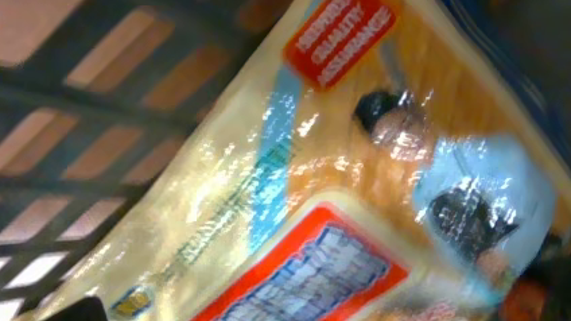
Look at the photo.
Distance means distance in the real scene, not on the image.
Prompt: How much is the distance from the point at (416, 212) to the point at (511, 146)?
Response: About 3.3 centimeters.

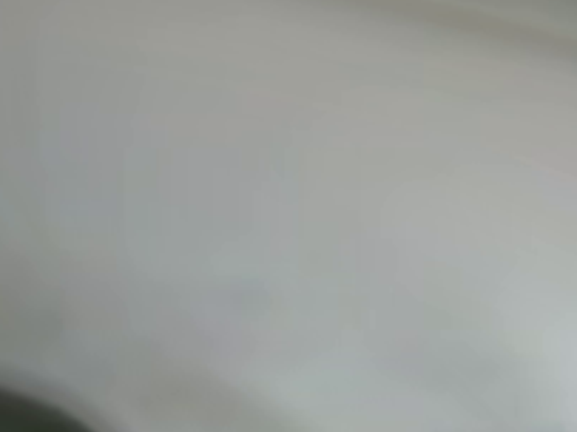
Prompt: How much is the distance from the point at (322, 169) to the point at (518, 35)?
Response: About 11.9 centimeters.

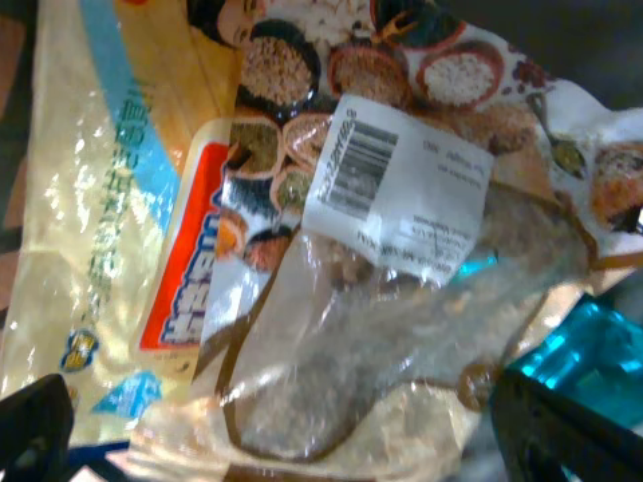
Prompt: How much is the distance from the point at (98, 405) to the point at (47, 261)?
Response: About 6.8 centimeters.

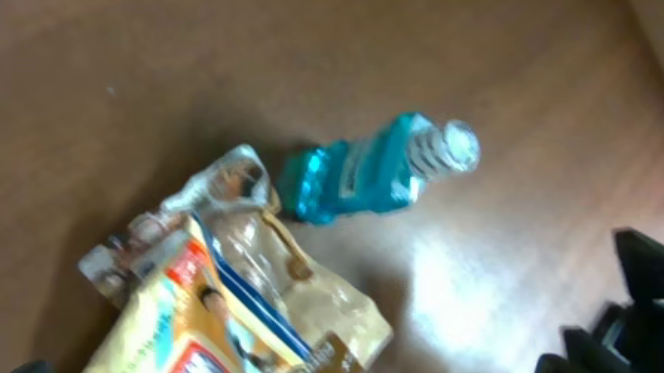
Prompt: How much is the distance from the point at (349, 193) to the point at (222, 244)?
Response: About 10.4 centimeters.

